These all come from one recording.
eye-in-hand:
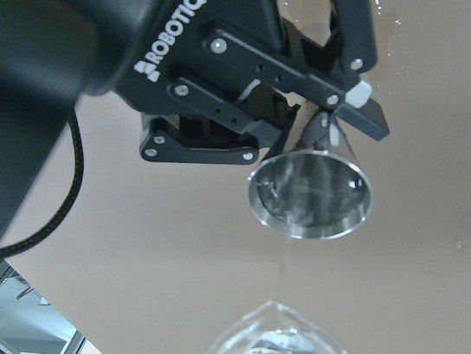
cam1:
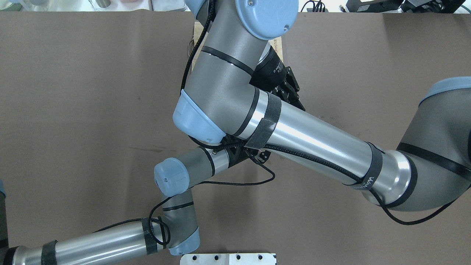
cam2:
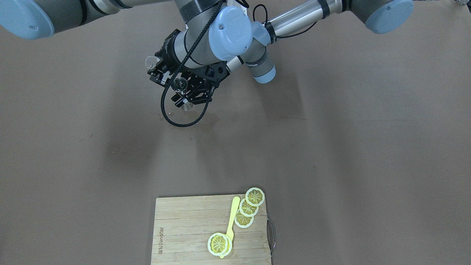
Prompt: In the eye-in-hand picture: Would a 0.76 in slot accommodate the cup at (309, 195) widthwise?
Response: No

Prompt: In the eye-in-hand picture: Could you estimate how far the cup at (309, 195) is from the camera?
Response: 6.4 in

